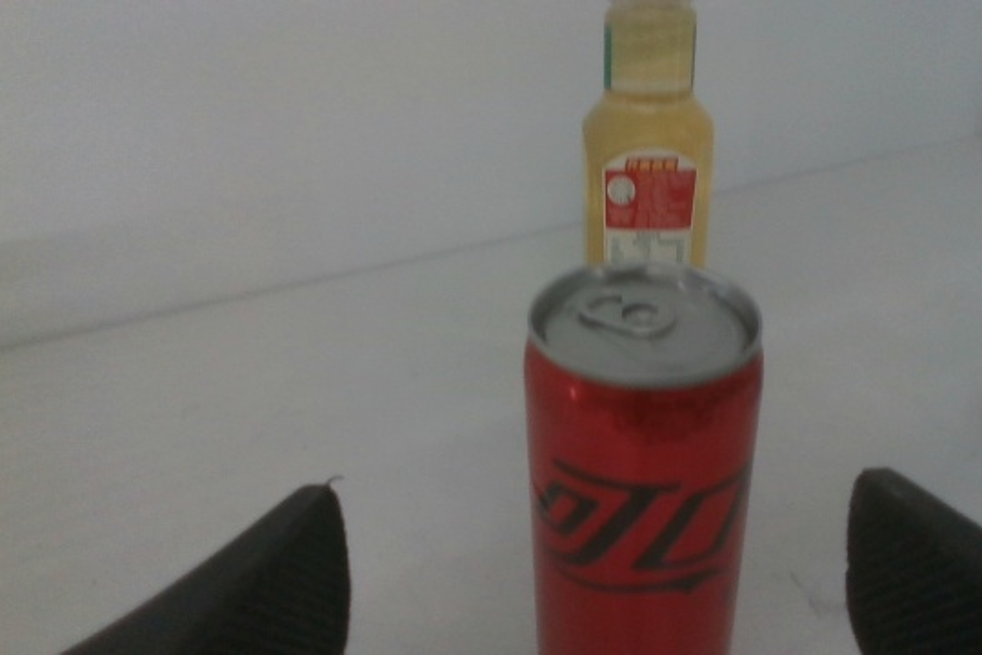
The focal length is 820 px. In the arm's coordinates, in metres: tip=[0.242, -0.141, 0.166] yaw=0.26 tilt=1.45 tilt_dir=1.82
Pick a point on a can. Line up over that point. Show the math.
Can: pixel (641, 490)
Going straight down, the gripper lands: below the picture
Gap right in the picture: about 0.012 m
Gap up in the picture: about 0.044 m
Picture right, in the arm's axes = (cos(yaw), sin(yaw)) = (cos(0.26), sin(0.26)) = (0.966, 0.257)
Picture up, in the arm's axes = (-sin(yaw), cos(yaw)) = (-0.257, 0.966)
Move = gap right * picture right + gap up * picture up = 0.012 * (0.966, 0.257) + 0.044 * (-0.257, 0.966) = (0.000, 0.046) m
Goal = tip + move = (0.242, -0.141) + (0.000, 0.046) = (0.242, -0.095) m
Length of the move = sqrt(0.000^2 + 0.046^2) = 0.046 m
Already lined up (within 0.02 m)? 0.046 >= 0.02, so no
